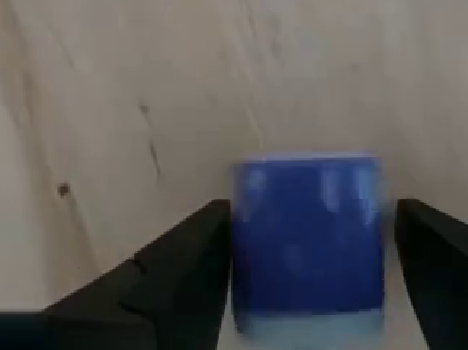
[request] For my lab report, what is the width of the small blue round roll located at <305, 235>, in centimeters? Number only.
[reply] 2.8
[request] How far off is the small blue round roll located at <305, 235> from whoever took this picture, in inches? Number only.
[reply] 3.3
